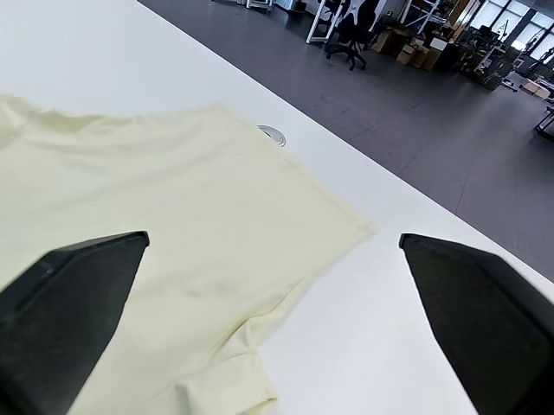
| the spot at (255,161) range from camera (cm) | 36.9 |
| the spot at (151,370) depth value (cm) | 18.1 |
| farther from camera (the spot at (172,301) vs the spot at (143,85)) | spot at (143,85) |
